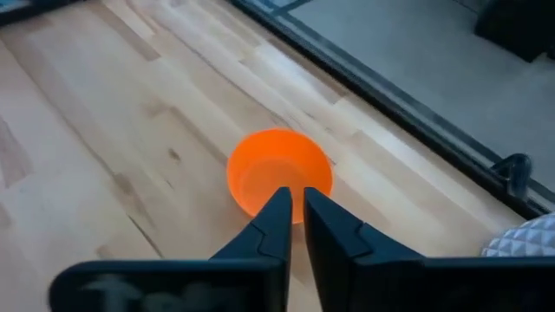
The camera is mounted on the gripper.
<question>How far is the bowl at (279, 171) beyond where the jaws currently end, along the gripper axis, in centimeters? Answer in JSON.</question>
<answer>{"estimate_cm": 23.7}</answer>
